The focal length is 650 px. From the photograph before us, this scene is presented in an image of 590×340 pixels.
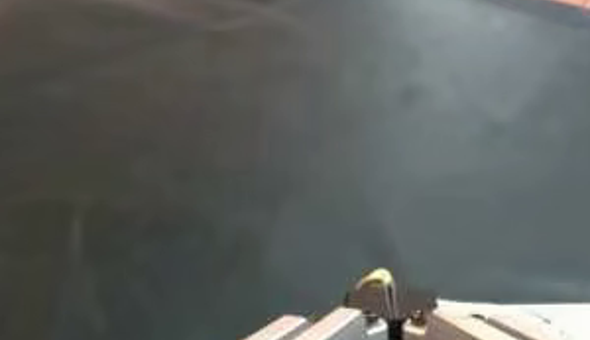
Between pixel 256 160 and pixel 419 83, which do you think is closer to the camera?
pixel 256 160

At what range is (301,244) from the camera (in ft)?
0.860

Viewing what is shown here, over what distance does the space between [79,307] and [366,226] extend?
116 mm

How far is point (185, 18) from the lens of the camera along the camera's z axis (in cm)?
38.3

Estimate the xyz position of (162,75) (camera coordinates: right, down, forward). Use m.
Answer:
(-0.066, -0.048, 0.335)

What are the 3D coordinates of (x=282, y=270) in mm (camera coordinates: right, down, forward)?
(-4, 38, 251)

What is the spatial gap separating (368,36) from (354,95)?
0.071 meters

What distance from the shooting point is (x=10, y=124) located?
0.288 metres

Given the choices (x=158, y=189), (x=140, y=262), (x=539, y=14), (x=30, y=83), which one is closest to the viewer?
(x=140, y=262)

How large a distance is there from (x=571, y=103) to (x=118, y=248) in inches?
11.15

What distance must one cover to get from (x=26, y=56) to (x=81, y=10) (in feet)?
0.175

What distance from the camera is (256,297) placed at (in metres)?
0.239

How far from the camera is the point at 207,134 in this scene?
1.002ft

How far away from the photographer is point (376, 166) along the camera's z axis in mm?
309

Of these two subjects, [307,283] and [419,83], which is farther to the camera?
[419,83]

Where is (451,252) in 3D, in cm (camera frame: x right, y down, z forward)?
(6.7, 3.5, 27.3)

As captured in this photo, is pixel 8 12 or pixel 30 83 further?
pixel 8 12

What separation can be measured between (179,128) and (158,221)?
5.9 centimetres

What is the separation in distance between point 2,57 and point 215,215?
14.1 centimetres

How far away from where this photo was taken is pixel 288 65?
14.29 inches

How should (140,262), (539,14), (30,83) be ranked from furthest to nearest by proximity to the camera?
1. (539,14)
2. (30,83)
3. (140,262)

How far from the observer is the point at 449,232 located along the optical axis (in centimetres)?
28.3

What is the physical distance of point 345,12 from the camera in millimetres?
424
